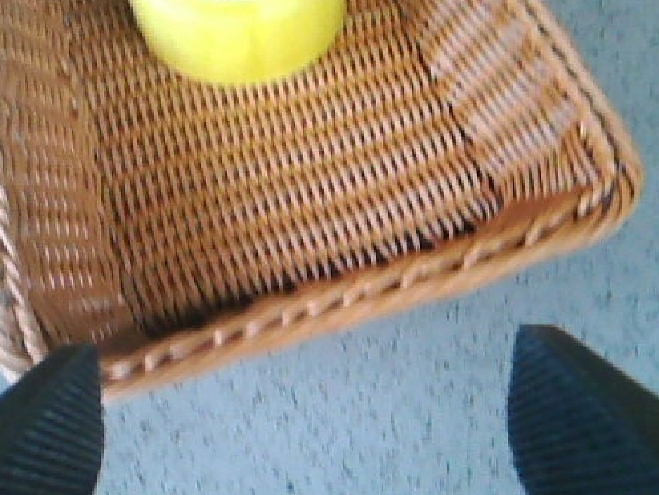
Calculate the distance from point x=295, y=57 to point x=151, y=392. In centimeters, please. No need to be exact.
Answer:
16 centimeters
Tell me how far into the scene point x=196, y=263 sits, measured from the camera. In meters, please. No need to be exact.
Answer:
0.32 meters
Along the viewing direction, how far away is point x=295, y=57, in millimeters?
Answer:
342 millimeters
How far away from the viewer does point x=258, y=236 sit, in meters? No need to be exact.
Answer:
0.32 meters
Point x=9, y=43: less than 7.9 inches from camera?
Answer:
No
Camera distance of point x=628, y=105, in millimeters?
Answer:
355 millimeters
